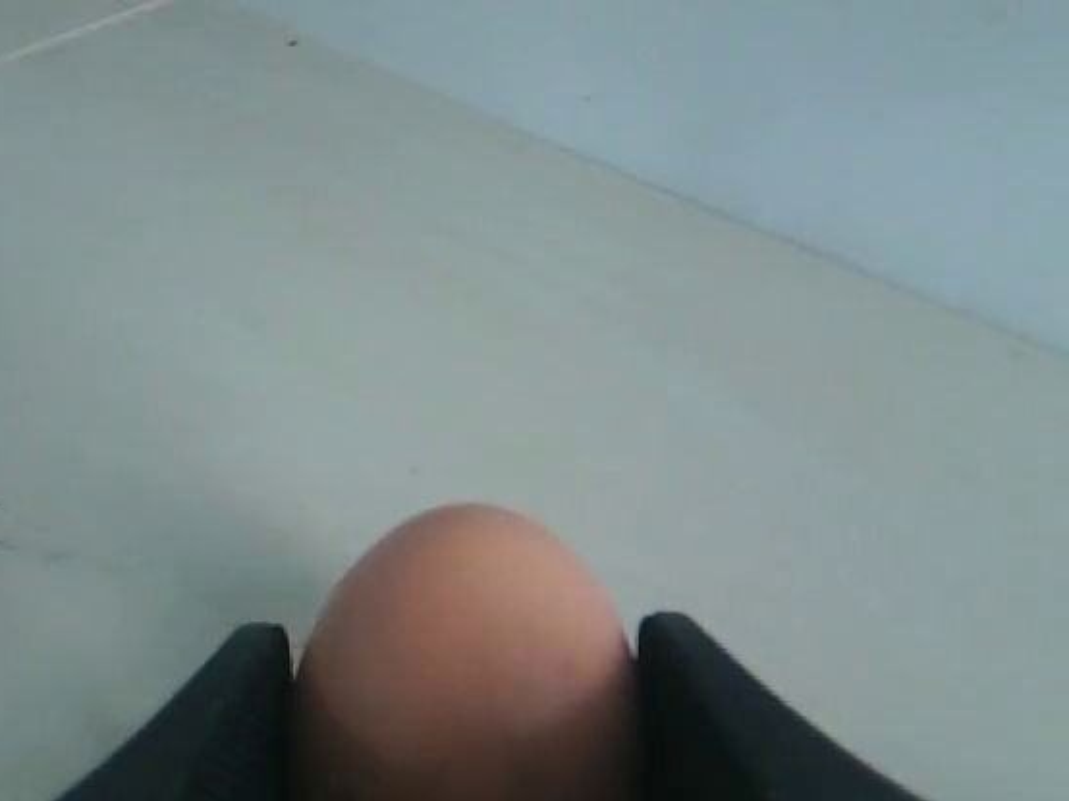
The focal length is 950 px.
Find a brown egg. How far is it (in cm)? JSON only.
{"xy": [465, 732], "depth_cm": 9.5}
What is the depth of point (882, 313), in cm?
41.9
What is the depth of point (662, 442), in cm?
36.7
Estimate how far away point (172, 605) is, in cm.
31.9
